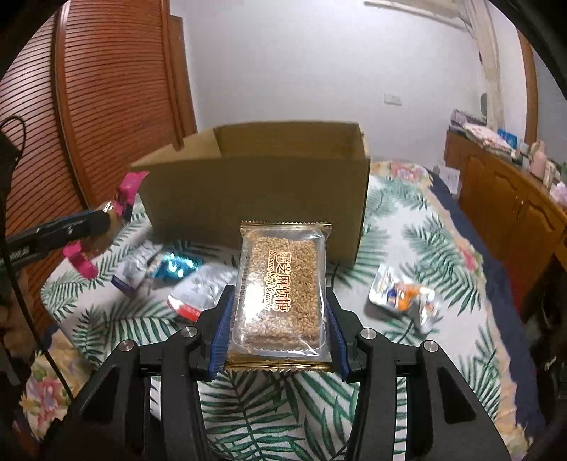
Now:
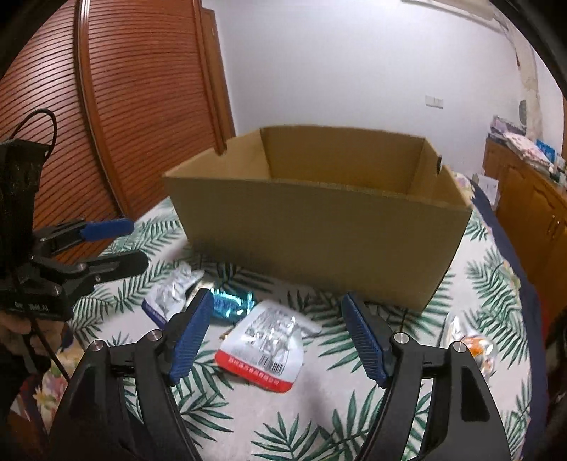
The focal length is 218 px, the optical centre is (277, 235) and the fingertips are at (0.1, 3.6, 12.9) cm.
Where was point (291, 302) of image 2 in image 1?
[234, 263]
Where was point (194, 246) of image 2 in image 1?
[155, 229]
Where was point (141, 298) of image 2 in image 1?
[111, 275]
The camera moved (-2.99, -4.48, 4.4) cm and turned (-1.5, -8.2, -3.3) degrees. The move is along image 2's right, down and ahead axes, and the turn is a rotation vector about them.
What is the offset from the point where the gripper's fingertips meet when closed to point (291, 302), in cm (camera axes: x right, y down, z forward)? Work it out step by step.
Match in image 1: (234, 263)
Lens distortion: small
Without the rotation = (234, 263) rotated by (1.5, 8.2, 3.3) degrees = (264, 255)
Shift in y = 255 − 302 = -47 px
Pixels from centre = 255 − 235 = 20 px
Depth = (focal length × move down − pixels from centre × move ahead) ÷ shift = (218 × (-4.48) − 20 × 4.4) ÷ (-47) = (-976.64 − 88) ÷ (-47) = -1064.64 ÷ (-47) = 22.7 cm
Right of the camera ≈ 1.4 cm
Down from the camera ≈ 7.2 cm
From the fingertips = (right, down, depth) − fingertips = (1.4, 7.2, 22.7) − (0.1, 3.6, 12.9) = (1.3, 3.6, 9.8) cm
Would the fingertips close on that exact spot? no
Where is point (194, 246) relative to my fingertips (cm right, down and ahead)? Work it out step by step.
Match in image 1: (155, 229)
Lens distortion: too large to triangulate
Depth by eye ≈ 29.5 cm
Right of the camera ≈ -12.0 cm
Down from the camera ≈ 1.7 cm
From the fingertips = (right, down, depth) − fingertips = (-12.0, 1.7, 29.5) − (0.1, 3.6, 12.9) = (-12.1, -1.9, 16.6) cm
Would the fingertips close on that exact spot? no
